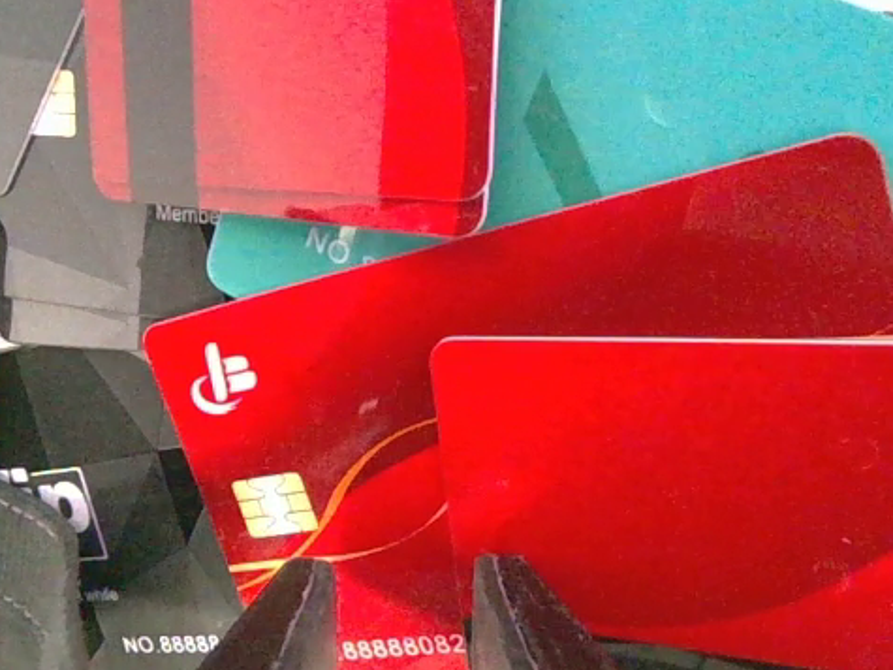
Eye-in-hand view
**If I flick the red VIP card near (886,512) sideways toward whichever left-or-right border of the image is farthest, does it go right or left?**
Left

**To drag the red VIP card near (886,512) toward the centre of the photo, which way should it be pulled, right or left?**
Left

